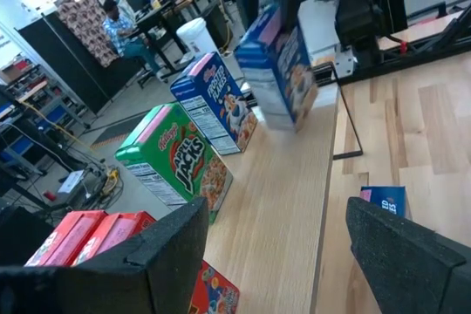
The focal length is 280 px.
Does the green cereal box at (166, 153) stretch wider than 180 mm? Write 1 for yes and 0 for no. 0
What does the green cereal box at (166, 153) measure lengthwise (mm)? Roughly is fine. approximately 125 mm
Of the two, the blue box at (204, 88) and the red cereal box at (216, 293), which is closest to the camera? the red cereal box
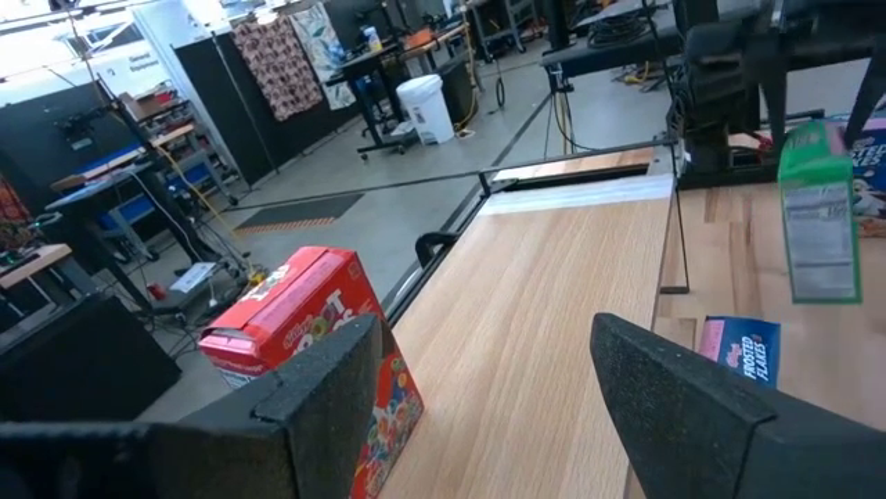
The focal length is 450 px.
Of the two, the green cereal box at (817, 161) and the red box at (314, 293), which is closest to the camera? the red box
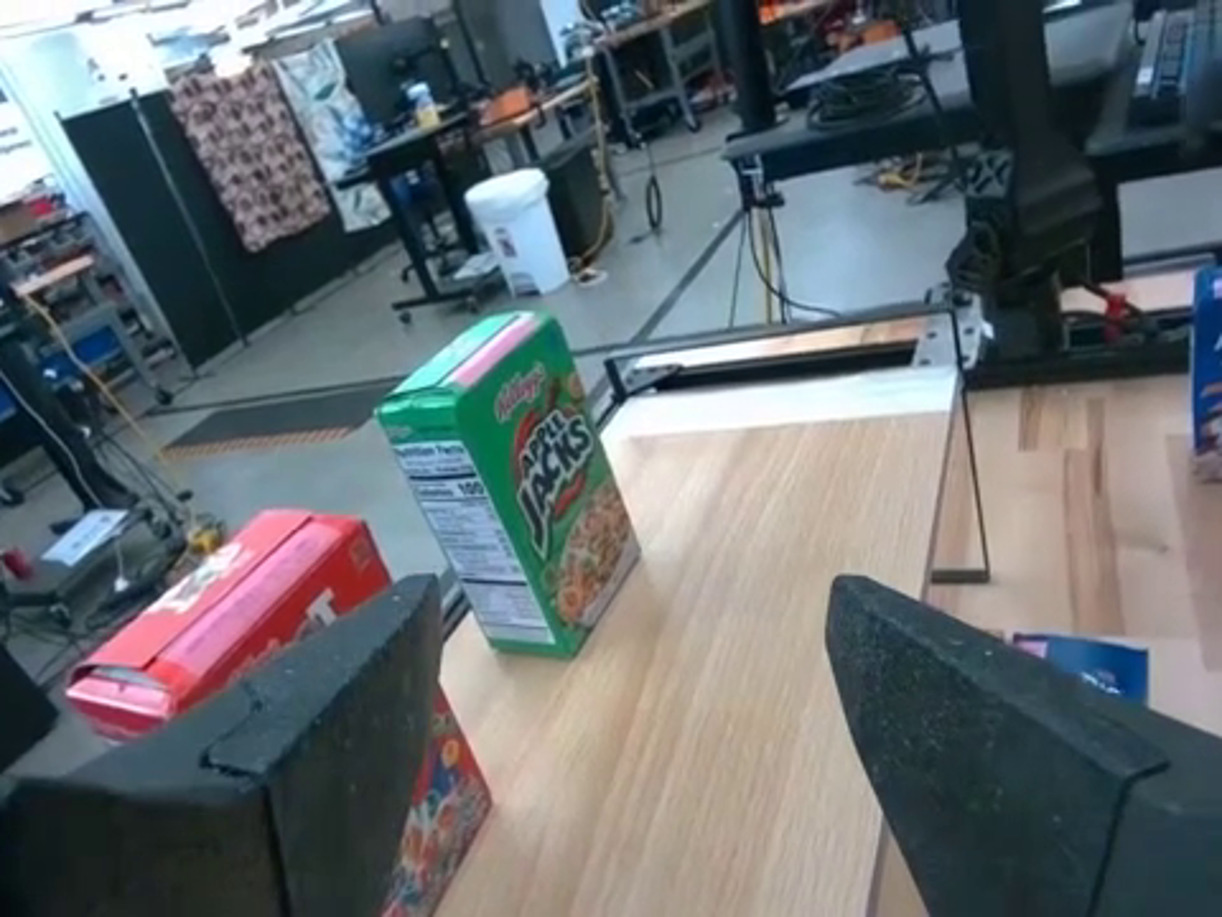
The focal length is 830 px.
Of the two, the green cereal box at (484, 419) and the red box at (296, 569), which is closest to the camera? the red box
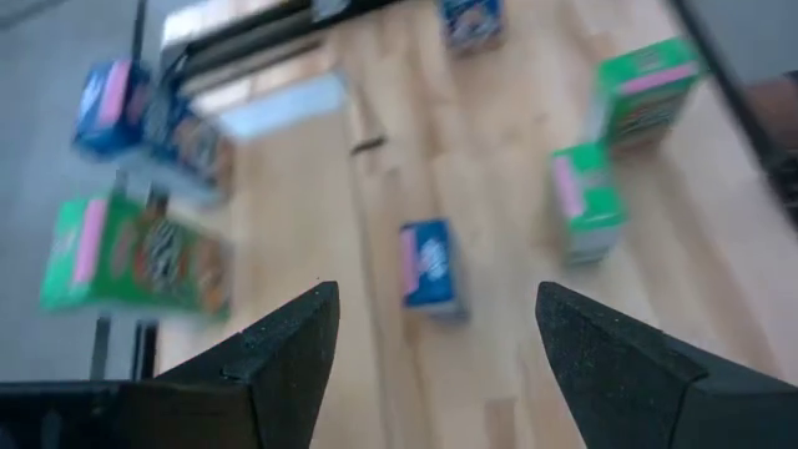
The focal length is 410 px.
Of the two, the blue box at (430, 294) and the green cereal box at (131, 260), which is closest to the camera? the green cereal box
